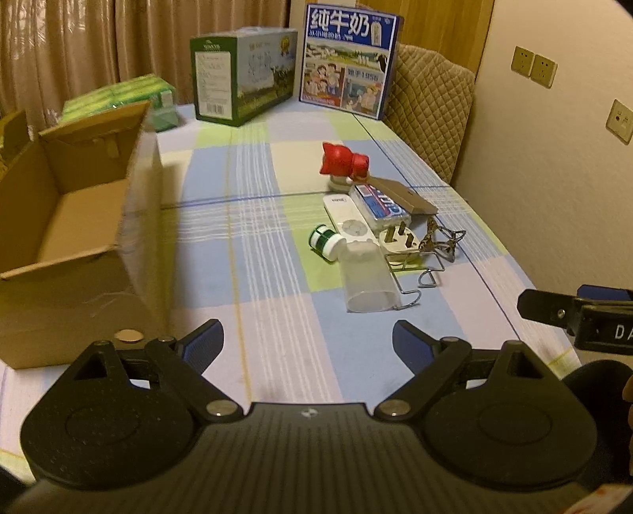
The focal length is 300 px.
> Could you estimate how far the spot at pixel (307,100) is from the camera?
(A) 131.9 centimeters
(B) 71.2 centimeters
B
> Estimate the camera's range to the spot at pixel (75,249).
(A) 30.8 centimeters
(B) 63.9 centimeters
A
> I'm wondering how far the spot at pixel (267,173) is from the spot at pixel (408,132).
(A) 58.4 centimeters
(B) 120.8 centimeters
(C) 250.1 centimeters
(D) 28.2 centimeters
A
